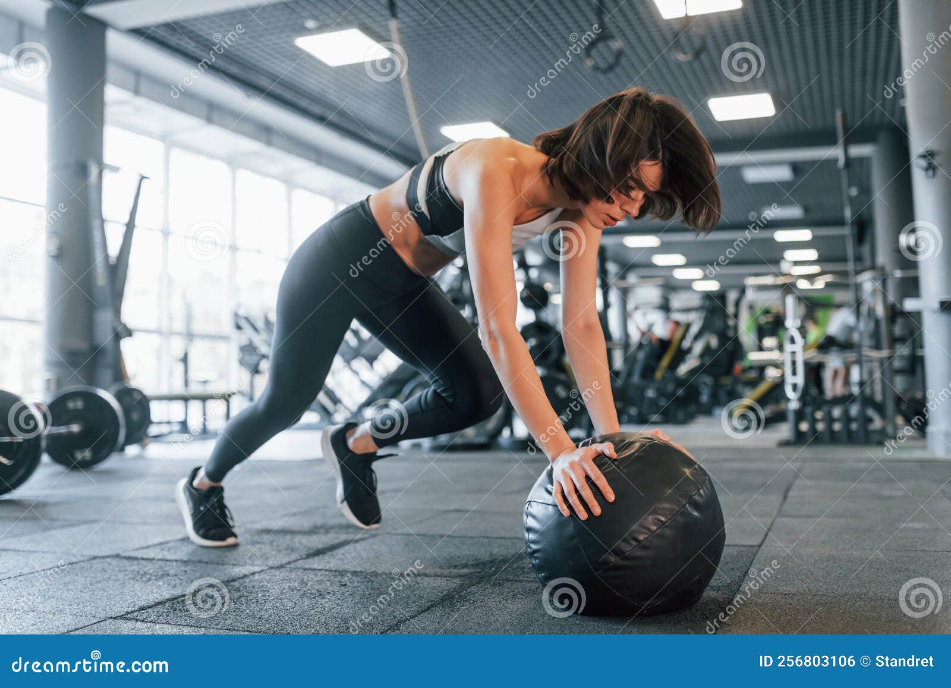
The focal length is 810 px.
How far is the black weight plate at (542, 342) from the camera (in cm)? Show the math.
Opposite edges: (536, 319), (560, 371)
Actual size ≈ 41.4 cm
Size in pixels = √((560 − 536)² + (371 − 319)²) = 57 px
Distance from the camera = focal length × actual size ÷ size in pixels = 810 × 41.4 ÷ 57 = 588.3 cm
